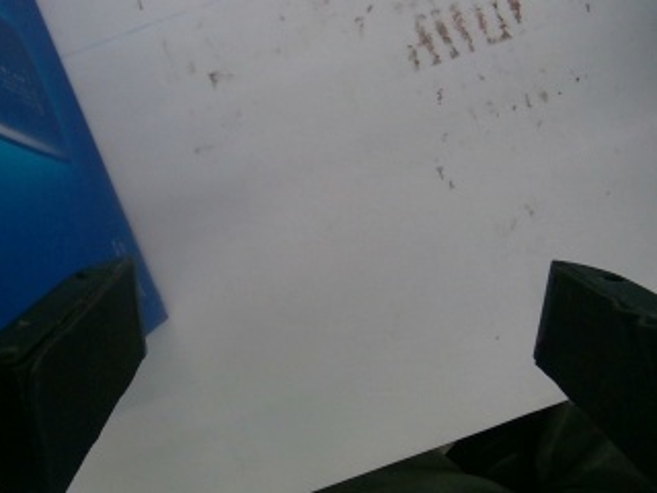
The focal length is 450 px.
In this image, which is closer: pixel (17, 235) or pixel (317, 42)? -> pixel (17, 235)
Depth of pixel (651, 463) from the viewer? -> roughly 7.3 cm
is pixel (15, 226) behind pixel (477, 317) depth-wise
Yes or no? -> no
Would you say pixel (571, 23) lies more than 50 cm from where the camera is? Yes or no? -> no
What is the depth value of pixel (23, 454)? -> roughly 5.8 cm
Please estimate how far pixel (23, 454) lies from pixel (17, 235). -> roughly 10.8 cm
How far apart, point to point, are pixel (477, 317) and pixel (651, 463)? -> roughly 21.3 cm
